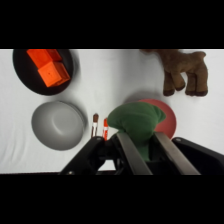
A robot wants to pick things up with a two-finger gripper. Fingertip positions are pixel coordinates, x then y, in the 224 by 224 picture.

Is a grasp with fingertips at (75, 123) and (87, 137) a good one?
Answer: No

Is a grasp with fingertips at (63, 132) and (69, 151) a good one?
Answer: Yes

